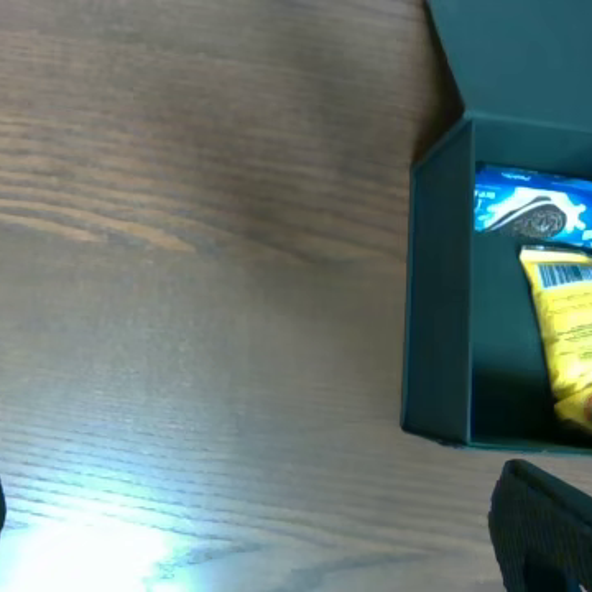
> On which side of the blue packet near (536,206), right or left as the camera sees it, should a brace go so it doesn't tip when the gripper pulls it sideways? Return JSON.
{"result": "left"}
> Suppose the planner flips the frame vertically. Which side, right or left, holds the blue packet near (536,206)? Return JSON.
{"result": "right"}
